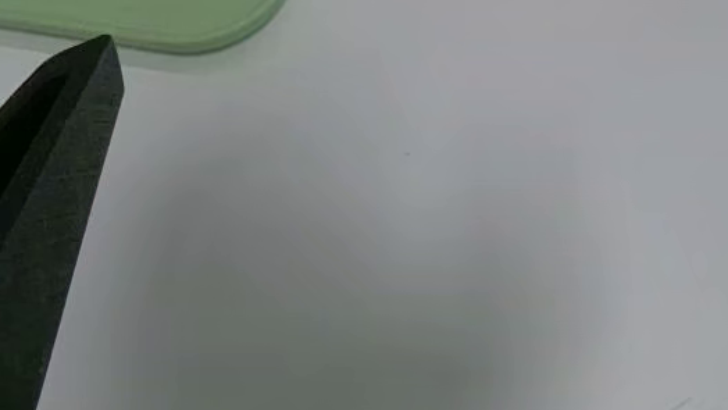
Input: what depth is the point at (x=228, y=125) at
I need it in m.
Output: The point at (x=228, y=125) sits about 0.286 m away.
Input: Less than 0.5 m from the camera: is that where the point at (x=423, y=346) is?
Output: Yep
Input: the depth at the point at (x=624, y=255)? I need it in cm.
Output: Looks like 26.4 cm.
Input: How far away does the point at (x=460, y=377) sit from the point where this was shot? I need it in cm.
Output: Close to 25.7 cm.
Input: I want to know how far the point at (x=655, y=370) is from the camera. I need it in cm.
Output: Depth: 25.4 cm.
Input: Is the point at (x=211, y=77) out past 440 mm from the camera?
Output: Nope
